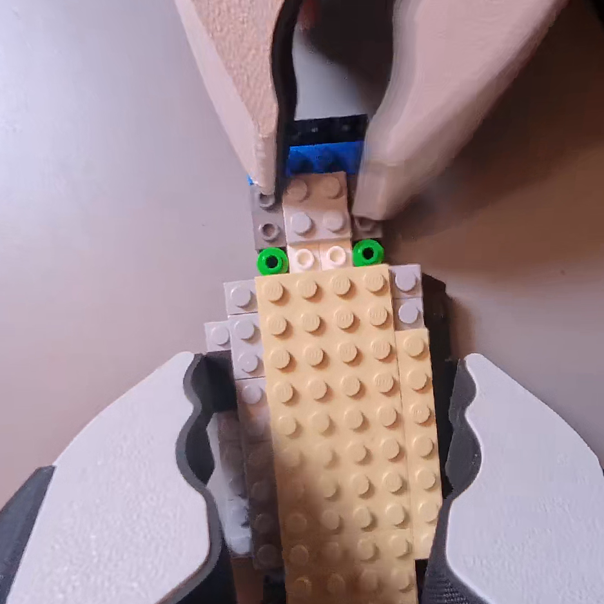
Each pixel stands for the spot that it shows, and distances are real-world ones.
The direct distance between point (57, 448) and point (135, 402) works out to 5 cm.
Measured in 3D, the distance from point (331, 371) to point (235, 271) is 4 cm.
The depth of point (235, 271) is 15 cm.
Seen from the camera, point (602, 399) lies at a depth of 14 cm.
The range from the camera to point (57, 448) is 14 cm.
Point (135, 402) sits 11 cm from the camera.
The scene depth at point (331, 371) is 13 cm.
